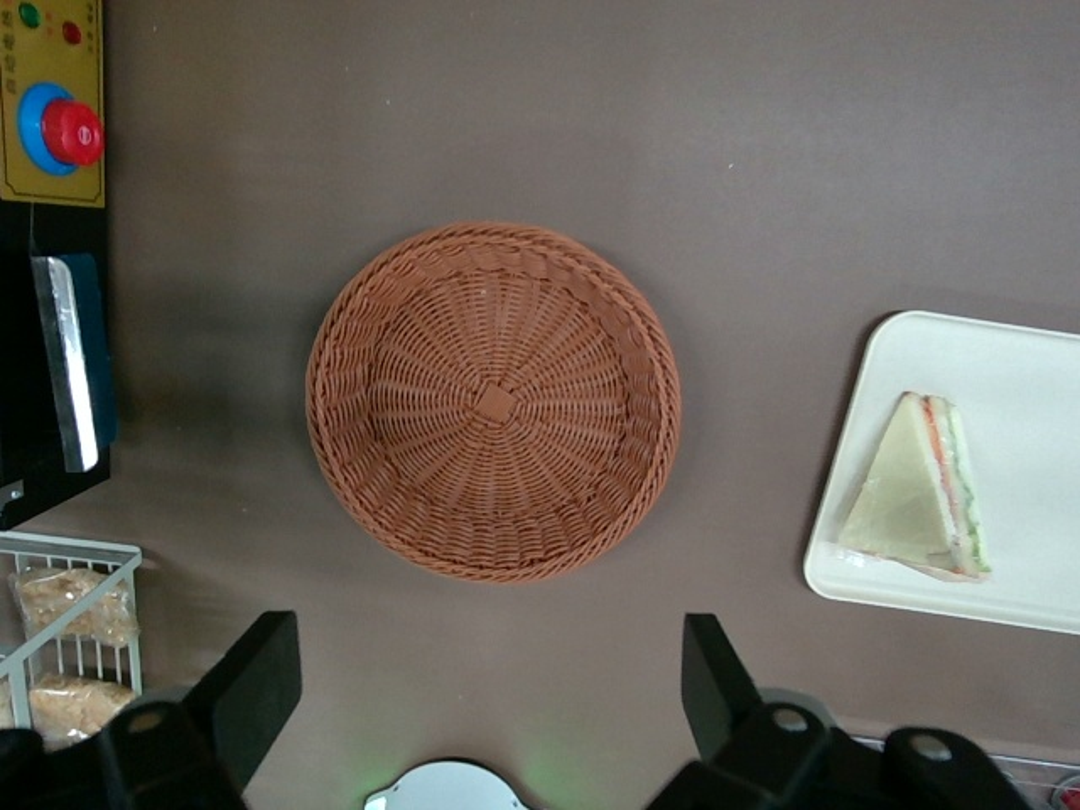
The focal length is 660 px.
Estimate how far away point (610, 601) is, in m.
0.62
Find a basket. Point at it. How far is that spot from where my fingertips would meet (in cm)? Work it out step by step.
Where the fingertips would meet: at (495, 623), depth ≈ 16.3 cm
Basket: at (493, 380), depth ≈ 54.6 cm
Forward = object depth − fingertip depth = 54.6 − 16.3 = 38.3 cm
Right of the fingertips ≈ -3.0 cm
Down from the fingertips ≈ -8.0 cm
Straight-line distance = √(forward² + right² + down²) = √(38.3² + (-3.0)² + (-8.0)²) = 39.2 cm
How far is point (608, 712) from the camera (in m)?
0.66
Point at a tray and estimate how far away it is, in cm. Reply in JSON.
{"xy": [1009, 378], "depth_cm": 54.1}
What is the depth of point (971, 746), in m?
0.10
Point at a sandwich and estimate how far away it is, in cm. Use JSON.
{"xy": [913, 515], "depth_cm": 51.5}
